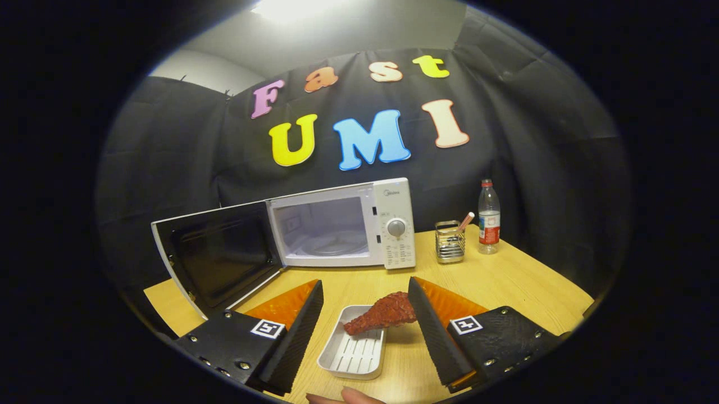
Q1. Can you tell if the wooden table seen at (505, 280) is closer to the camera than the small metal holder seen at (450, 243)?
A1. Yep.

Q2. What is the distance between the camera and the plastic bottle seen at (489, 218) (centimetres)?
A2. Approximately 38 cm.

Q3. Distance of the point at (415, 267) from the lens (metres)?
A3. Approximately 0.41 m.

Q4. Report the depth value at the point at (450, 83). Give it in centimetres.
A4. Approximately 66 cm.

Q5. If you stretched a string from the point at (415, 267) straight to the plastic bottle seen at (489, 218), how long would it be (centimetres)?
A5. Approximately 23 cm.

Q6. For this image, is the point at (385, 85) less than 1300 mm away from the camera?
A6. Yep.

